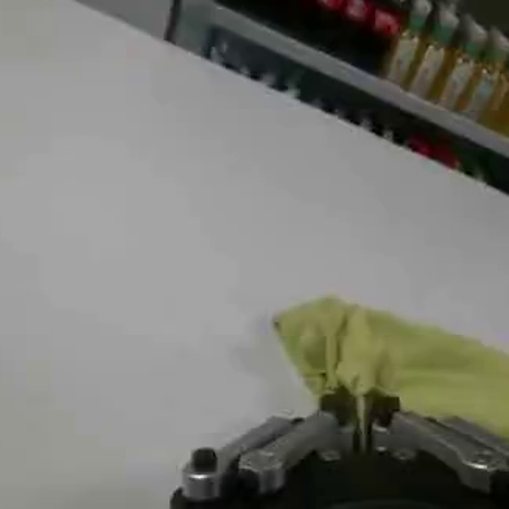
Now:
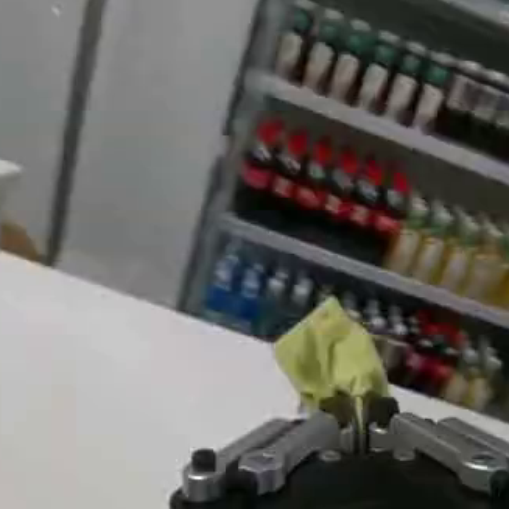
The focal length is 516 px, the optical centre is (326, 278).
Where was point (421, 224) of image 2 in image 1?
[423, 26]
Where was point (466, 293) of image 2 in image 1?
[464, 112]
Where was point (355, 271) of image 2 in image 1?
[350, 80]
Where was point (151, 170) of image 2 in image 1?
out of view
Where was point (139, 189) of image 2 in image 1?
out of view
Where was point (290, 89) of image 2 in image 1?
out of view
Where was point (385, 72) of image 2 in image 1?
out of view
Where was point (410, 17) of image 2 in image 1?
out of view
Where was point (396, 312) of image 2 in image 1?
[388, 134]
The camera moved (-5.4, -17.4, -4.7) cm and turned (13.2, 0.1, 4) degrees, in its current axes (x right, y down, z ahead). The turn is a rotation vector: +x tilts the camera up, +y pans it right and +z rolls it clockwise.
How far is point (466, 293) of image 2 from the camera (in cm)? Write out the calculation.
In image 1: (464, 112)
Lens distortion: small
Corrected for the turn = (464, 112) rotated by (-13.2, -0.1, -4) degrees = (449, 228)
Shift in y = 228 - 293 = -65 px
Pixels from centre = 228 - 278 = -50 px
Depth = (focal length * move down - pixels from centre * move ahead) / shift = (516 * (-17.4) - (-50) * (-4.7)) / (-65) = (-8978.4 - 235) / (-65) = -9213.4 / (-65) = 141.7 cm
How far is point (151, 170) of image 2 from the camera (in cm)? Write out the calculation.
In image 1: out of view, so can't triangulate
Depth by eye ≈ 186.9 cm
